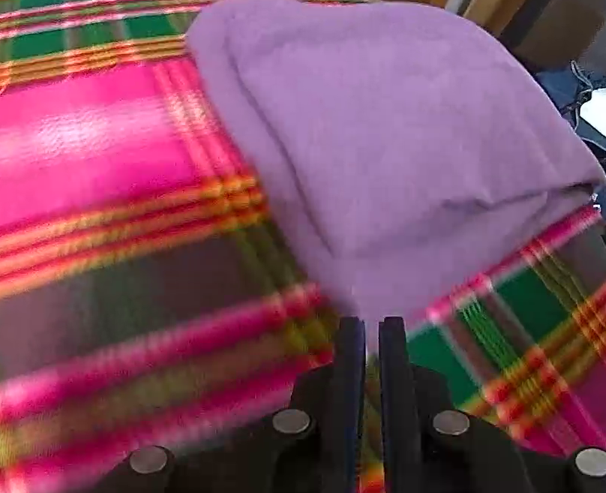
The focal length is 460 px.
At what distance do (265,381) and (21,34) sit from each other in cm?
27.5

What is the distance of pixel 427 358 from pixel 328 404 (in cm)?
10.7

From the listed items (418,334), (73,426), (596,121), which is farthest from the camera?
(596,121)

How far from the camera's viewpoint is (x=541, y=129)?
0.252 metres

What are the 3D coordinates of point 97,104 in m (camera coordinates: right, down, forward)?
(-0.114, -0.073, 0.224)

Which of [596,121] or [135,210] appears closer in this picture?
[135,210]

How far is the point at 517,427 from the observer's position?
0.169m

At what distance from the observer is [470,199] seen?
7.80 inches

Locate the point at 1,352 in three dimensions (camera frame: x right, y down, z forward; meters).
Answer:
(-0.112, 0.040, 0.140)

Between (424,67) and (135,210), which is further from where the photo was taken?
(424,67)

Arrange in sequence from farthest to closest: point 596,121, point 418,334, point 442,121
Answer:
point 596,121
point 442,121
point 418,334

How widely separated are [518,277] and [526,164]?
0.206 ft

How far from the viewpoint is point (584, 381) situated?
0.619 feet

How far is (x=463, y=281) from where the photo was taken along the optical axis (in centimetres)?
20.7

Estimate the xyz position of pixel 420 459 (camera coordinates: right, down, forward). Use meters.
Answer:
(0.019, 0.038, 0.072)

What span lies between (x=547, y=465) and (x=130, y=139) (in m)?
0.218

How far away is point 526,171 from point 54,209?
23.6cm

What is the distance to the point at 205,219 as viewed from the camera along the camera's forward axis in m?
0.199

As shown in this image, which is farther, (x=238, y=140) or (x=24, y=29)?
(x=24, y=29)

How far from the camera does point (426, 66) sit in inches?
9.30

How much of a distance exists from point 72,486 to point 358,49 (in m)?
0.238

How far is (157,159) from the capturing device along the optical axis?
0.212 metres

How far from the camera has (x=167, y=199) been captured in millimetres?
199
